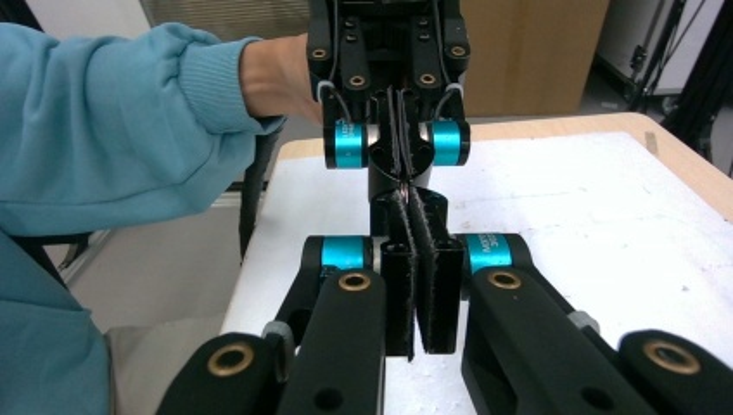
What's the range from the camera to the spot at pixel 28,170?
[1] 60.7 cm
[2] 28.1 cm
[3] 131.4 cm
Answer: 2
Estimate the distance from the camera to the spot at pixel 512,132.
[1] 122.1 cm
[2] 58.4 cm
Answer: 2
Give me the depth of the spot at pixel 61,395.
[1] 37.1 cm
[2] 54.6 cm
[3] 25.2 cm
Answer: 1
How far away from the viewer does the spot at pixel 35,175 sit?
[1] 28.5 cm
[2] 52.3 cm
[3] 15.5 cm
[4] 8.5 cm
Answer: 1
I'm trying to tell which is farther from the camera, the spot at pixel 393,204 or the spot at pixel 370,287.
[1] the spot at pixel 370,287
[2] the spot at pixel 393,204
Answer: 2
